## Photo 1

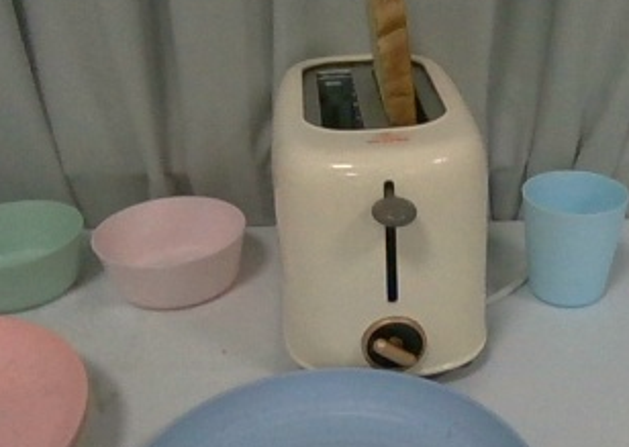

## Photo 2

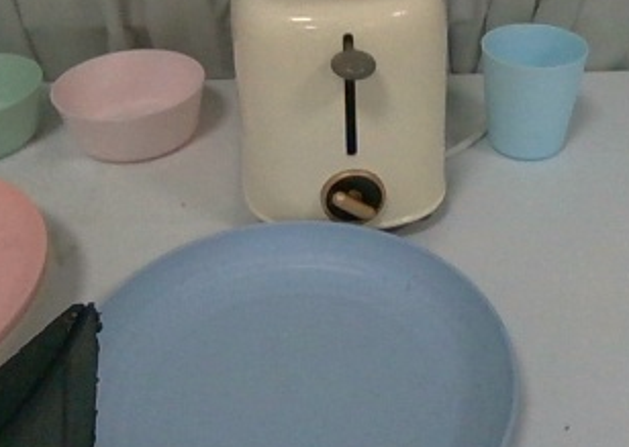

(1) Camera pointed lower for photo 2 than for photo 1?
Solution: Yes.
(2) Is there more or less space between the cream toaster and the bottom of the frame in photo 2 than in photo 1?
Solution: More.
